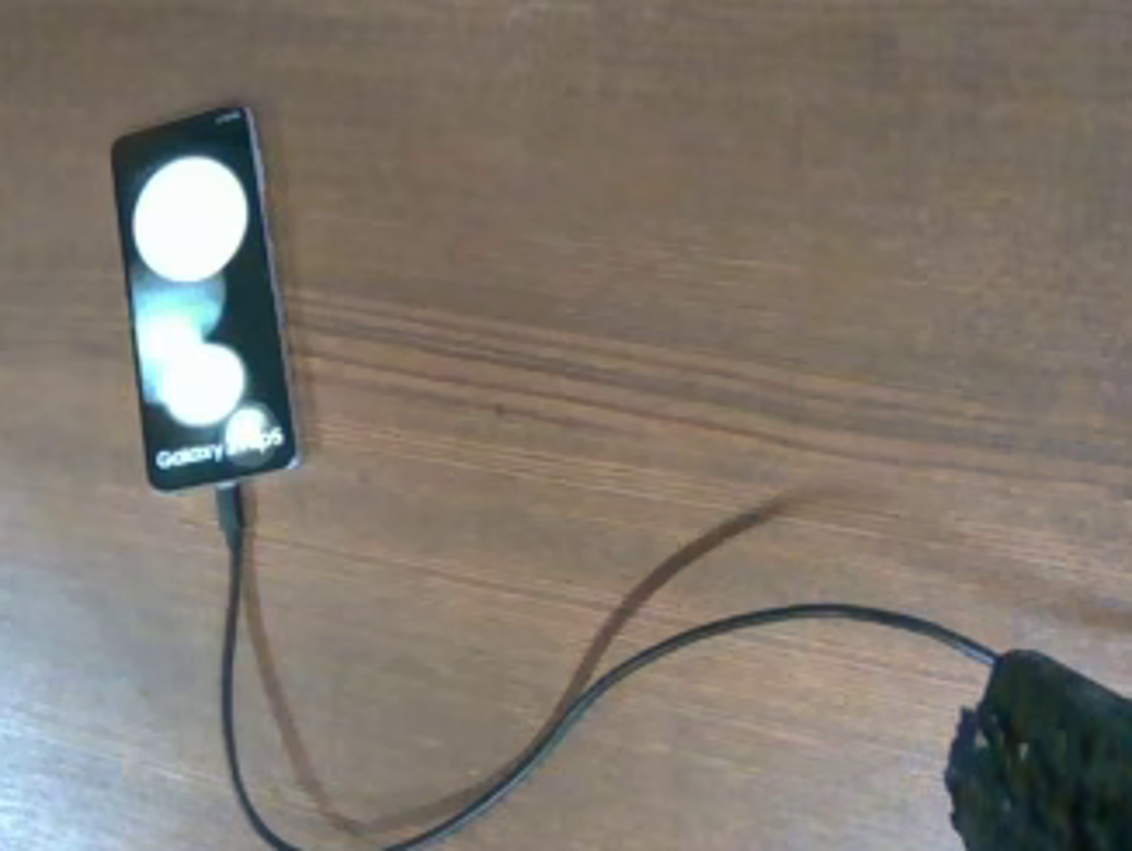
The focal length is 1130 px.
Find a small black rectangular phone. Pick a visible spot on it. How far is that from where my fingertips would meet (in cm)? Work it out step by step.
Where the fingertips would meet: pixel (442, 699), depth ≈ 9.5 cm
Small black rectangular phone: pixel (220, 425), depth ≈ 48.2 cm
Ahead = object depth − fingertip depth = 48.2 − 9.5 = 38.7 cm
Right of the fingertips ≈ -9.6 cm
Down from the fingertips ≈ 2.5 cm
Straight-line distance = √(ahead² + right² + down²) = √(38.7² + (-9.6)² + 2.5²) = 40.0 cm
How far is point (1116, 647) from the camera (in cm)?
38.3
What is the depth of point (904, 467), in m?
0.411
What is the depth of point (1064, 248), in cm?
41.1
